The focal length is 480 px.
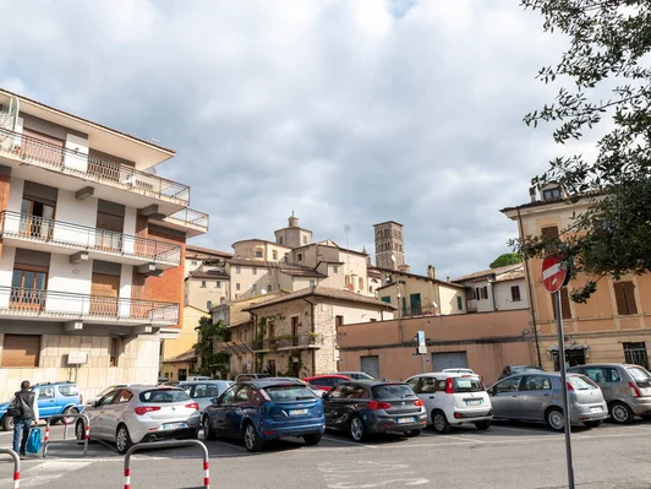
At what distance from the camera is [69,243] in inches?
884

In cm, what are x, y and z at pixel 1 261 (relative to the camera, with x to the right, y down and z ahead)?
(-1385, 74, 2094)

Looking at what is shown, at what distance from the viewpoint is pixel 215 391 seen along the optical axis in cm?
1609

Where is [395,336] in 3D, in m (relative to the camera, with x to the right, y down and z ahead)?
(4.64, 6.05, 31.79)

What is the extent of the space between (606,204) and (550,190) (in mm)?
27281

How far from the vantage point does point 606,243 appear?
6.25 m

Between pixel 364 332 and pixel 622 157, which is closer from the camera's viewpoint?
pixel 622 157

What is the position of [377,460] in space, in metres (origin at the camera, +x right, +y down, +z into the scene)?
(1.03, 4.27, 9.58)

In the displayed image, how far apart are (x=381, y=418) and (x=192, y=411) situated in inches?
180

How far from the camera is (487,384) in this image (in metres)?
27.0

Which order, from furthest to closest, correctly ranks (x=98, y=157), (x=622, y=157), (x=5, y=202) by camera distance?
(x=98, y=157) → (x=5, y=202) → (x=622, y=157)

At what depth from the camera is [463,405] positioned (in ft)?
41.9

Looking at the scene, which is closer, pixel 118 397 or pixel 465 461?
pixel 465 461

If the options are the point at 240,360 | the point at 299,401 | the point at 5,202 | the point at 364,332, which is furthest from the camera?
the point at 240,360

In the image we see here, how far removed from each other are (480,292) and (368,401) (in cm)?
4115

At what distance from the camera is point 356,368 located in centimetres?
3353

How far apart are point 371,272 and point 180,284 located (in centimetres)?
4916

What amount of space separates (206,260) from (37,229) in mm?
49478

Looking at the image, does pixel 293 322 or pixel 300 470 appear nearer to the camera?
pixel 300 470

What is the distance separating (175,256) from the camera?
2647cm

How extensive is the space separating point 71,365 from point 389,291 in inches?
1366

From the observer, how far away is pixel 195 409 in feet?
39.0

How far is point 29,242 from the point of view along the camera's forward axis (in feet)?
69.0
